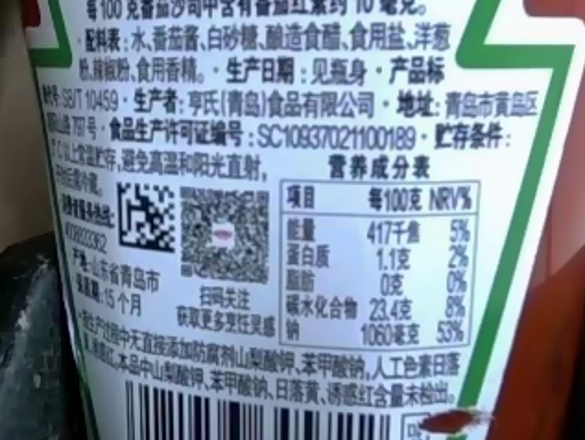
How much is the distance from the point at <480, 400> to the white label at <288, 193>?
Answer:
around 2.6 cm
I'd like the distance from the camera to the white label at <288, 193>.
Answer:
around 5.9 cm
What's the 3D distance the point at <571, 134> to the point at <342, 359>?
Answer:
around 2.7 cm
What is the distance between the camera and the point at <571, 134>?
Answer:
around 6.4 cm
what is distance of the point at <56, 379> to the camera
Answer:
around 7.3 cm
